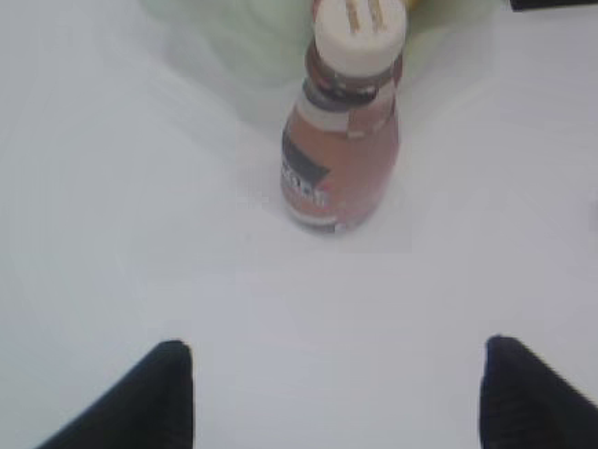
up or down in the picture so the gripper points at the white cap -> Up.
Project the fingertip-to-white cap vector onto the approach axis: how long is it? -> Approx. 14.0 centimetres.
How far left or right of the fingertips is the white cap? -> Right: 0.9 centimetres.
